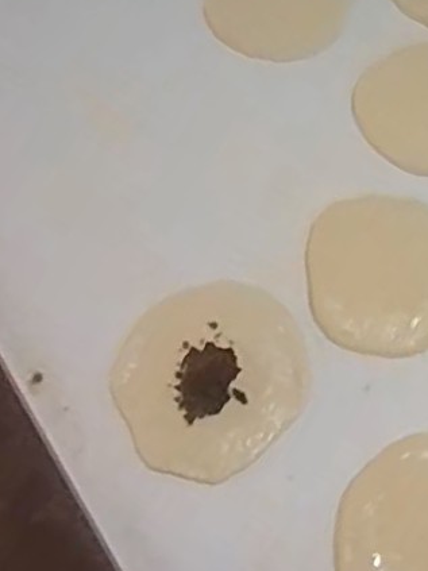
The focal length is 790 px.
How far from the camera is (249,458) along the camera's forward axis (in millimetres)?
544

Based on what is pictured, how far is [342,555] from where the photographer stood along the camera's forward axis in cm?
51.6

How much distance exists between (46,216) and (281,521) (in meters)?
0.303

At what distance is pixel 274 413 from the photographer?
552 millimetres

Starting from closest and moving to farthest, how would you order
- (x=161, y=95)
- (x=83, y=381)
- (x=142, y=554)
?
(x=142, y=554), (x=83, y=381), (x=161, y=95)

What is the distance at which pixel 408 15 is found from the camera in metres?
0.693

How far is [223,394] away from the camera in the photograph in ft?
1.821

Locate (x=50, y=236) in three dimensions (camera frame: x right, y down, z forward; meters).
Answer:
(-0.128, -0.041, 0.651)

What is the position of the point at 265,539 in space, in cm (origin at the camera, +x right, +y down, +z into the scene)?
(3.5, 16.1, 52.7)

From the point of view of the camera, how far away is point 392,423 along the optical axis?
21.52 inches

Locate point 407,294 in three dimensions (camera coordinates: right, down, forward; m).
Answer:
(0.145, 0.007, 0.583)

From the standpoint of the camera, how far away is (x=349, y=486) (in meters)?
0.534

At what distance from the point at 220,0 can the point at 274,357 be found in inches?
13.93

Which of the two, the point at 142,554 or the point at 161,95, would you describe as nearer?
the point at 142,554

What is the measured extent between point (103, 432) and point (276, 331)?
0.135 m

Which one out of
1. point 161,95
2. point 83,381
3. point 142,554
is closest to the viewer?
point 142,554

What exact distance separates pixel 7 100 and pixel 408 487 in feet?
1.500

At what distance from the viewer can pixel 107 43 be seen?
0.718 m

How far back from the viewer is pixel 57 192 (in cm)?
66.7

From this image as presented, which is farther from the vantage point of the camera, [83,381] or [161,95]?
[161,95]

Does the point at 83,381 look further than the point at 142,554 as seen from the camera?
Yes

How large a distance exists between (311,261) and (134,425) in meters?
0.173

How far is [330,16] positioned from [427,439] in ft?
1.293
